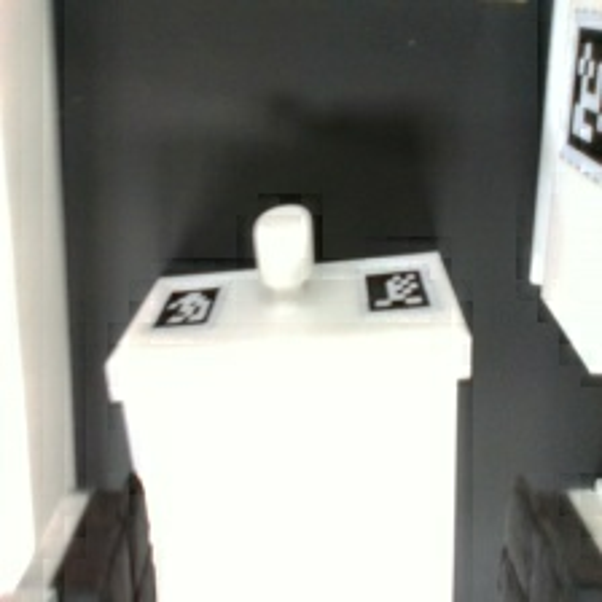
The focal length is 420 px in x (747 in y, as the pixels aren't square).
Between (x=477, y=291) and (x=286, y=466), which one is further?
(x=477, y=291)

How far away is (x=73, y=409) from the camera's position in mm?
186

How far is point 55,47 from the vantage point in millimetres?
155

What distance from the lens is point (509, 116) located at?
14.9cm

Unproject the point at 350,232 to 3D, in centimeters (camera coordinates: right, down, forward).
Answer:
(1.7, -1.4, 16.2)

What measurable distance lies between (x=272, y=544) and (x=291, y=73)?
9.2 centimetres

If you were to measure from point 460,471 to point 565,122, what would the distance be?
0.087 metres

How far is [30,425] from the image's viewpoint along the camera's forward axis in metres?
0.159

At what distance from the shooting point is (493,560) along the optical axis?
18.7 centimetres

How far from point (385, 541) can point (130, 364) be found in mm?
88

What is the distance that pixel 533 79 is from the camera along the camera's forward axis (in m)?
0.146

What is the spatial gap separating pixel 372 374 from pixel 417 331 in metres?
0.015

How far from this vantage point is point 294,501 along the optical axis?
0.138 meters

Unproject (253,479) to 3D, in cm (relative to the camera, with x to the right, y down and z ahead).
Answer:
(-1.7, 3.3, 13.8)

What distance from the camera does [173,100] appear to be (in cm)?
15.6

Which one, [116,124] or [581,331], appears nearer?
[581,331]

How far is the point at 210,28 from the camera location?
15.0 centimetres

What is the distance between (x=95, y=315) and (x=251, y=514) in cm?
8.5

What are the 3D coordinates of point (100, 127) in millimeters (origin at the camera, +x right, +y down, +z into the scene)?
(-77, -36, 160)

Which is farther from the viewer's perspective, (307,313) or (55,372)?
(55,372)

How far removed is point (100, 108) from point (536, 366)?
0.176 metres
